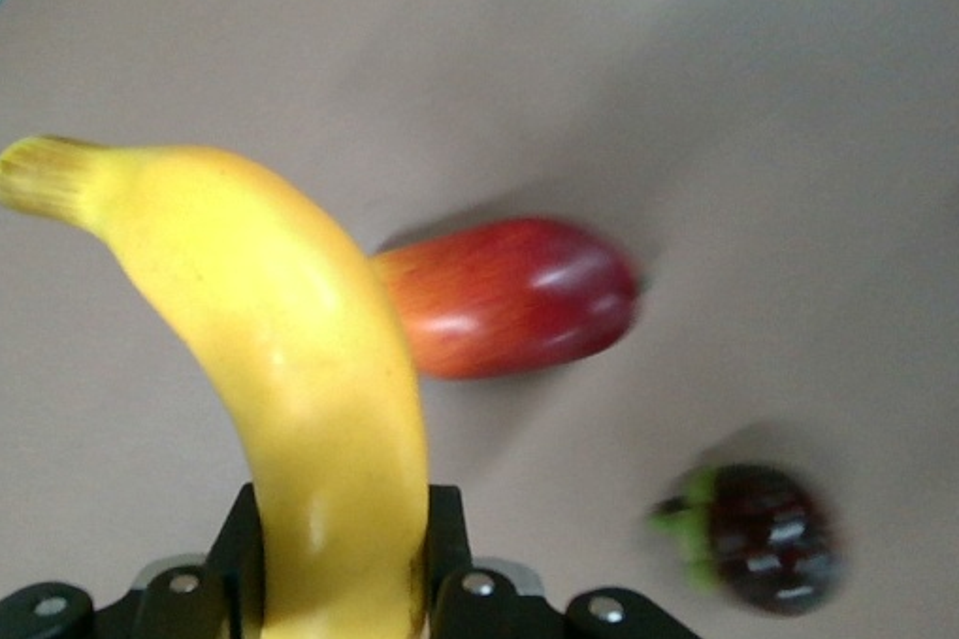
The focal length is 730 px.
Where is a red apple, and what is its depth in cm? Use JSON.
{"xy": [511, 294], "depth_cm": 28.4}
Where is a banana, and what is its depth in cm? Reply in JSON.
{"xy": [281, 308], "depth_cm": 12.7}
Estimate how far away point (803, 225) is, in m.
0.318
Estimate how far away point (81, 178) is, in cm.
14.0
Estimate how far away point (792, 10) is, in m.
0.307
